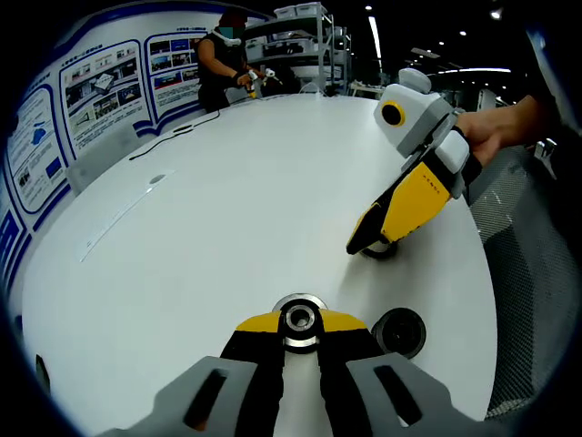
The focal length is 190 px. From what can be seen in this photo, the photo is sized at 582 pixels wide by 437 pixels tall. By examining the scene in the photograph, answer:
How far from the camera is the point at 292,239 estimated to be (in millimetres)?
197

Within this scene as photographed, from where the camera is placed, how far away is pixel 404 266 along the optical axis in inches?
6.44

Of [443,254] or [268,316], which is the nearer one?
[268,316]

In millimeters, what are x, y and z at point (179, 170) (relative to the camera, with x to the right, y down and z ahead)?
(-251, -114, 352)

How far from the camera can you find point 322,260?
177mm

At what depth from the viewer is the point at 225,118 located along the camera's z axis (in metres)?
0.733

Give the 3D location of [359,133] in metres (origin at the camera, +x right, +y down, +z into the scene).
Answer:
(0.171, -0.240, 0.455)

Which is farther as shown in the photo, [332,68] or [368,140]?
[332,68]

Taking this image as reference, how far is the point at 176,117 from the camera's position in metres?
1.715

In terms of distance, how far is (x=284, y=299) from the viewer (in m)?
0.131

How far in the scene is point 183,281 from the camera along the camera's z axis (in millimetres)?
162

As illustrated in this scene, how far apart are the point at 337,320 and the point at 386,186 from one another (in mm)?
233

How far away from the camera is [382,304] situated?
13.9cm

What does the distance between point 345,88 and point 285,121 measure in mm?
3274

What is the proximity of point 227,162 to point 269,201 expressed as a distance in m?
0.172

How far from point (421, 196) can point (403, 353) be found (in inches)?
3.98

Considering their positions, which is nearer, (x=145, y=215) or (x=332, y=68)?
(x=145, y=215)

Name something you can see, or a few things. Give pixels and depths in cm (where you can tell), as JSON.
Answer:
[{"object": "person", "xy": [221, 58]}, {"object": "thin dark cable", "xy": [173, 137]}, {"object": "small metal wheel", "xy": [298, 320], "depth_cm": 12.5}, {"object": "loose black rubber ring", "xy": [383, 255]}]
